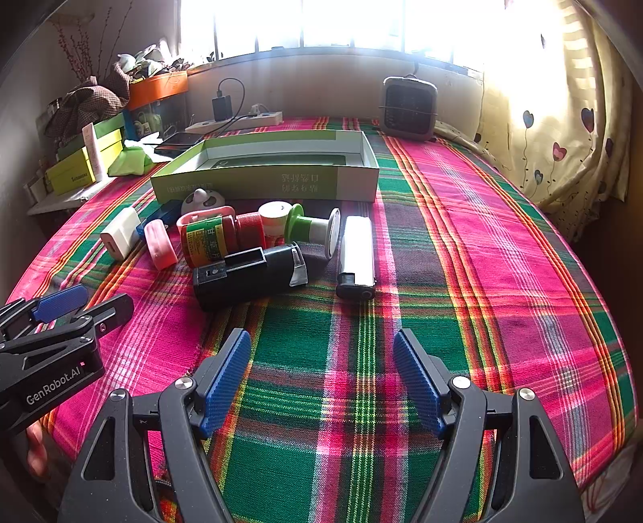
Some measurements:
Q: Knock the white lighter into the black cylinder at (248, 276): which way does the black cylinder at (248, 276) go on camera, right or left?
A: left
Q: Measuring how far the black cylinder at (248, 276) is from the white lighter, with the tape's end hooked on the white lighter, which way does the tape run across the photo: left or right?
A: left
